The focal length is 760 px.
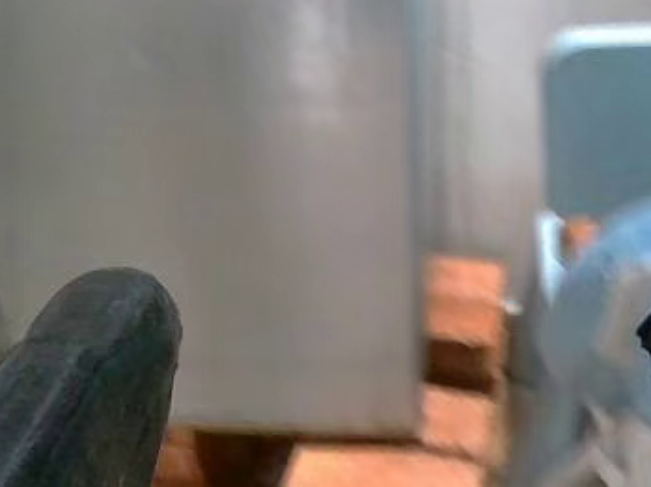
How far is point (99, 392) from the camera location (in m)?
0.07

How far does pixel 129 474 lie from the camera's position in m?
0.08

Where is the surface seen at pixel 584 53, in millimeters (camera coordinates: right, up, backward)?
(219, 160, -636)

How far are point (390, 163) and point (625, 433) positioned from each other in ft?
1.02

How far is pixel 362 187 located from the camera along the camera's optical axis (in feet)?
2.24

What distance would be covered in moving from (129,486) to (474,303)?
1.00 meters

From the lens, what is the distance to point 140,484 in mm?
88

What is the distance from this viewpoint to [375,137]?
0.65 meters

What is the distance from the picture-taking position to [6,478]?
0.06 metres

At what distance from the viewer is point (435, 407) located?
0.88 meters

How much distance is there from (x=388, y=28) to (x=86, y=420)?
56.6cm

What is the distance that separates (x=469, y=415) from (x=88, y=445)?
843mm

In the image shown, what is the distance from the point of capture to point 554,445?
89.6 cm

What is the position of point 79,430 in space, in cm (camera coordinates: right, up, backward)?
(-2.2, -1.7, -6.8)

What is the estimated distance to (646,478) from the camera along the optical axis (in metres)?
0.44

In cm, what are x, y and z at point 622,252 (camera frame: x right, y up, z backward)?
(15.1, -0.5, -37.9)
